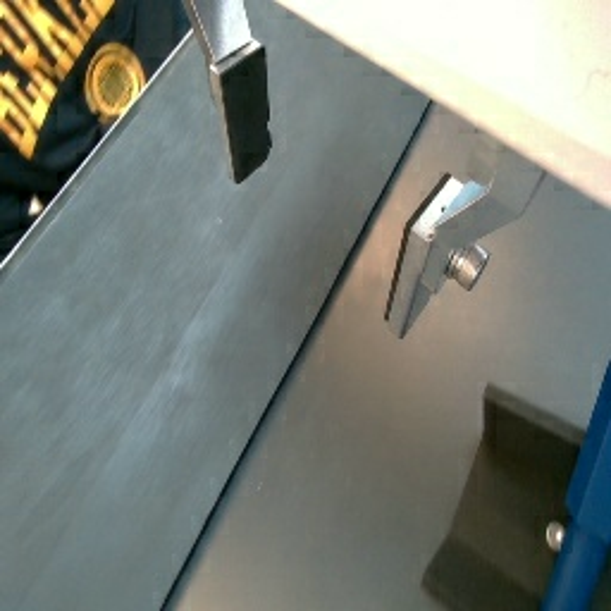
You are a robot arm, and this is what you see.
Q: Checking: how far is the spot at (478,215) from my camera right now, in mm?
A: 86
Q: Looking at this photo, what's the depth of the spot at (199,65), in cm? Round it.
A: 34
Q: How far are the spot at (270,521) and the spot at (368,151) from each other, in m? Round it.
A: 0.27
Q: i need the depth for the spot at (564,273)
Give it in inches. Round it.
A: 11
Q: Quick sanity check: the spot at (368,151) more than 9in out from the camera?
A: Yes
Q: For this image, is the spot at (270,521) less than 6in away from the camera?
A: No
